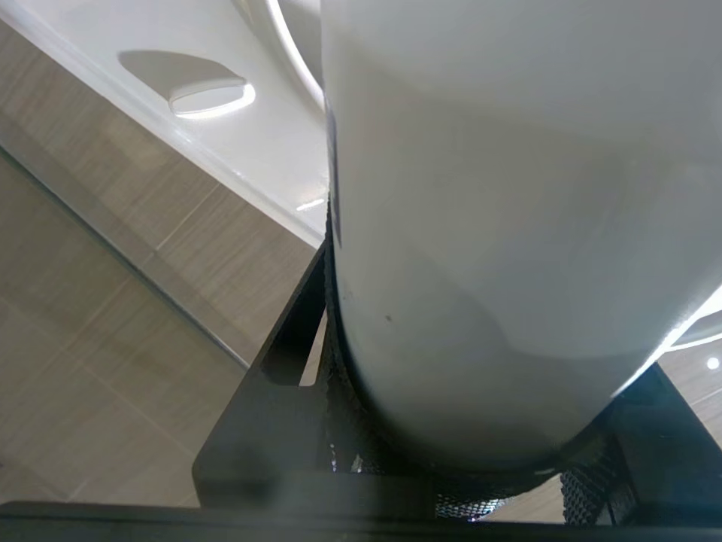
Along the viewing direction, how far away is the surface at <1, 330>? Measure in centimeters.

71.3

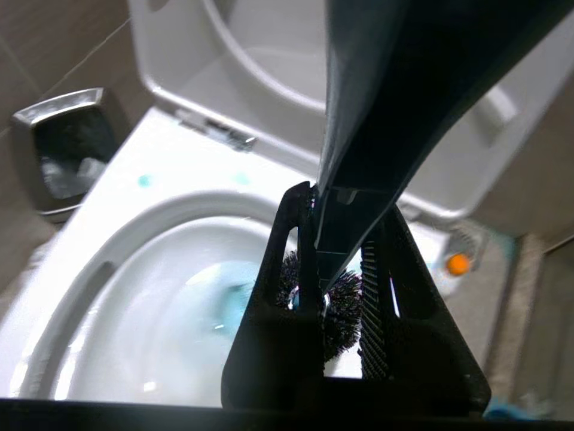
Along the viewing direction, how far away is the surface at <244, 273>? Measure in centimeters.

58.8

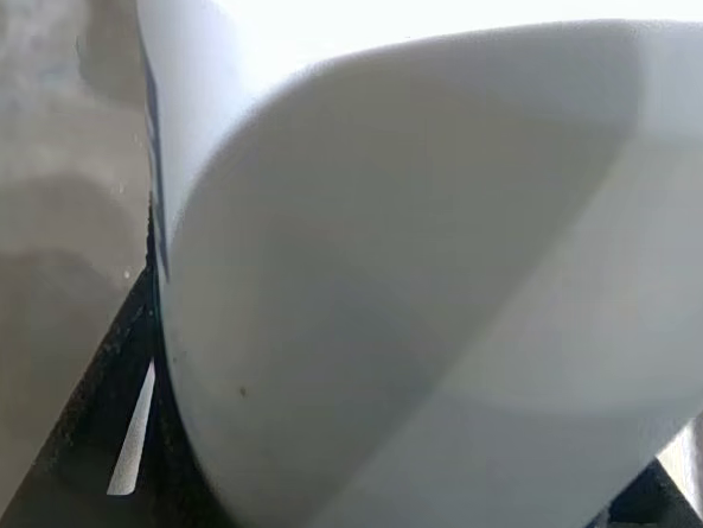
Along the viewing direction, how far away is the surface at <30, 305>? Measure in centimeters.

25.9

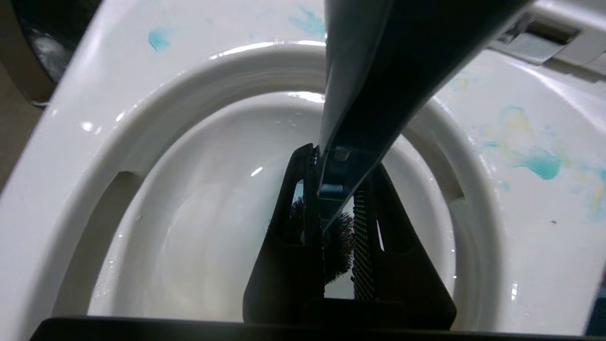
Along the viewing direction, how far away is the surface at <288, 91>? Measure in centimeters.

27.6

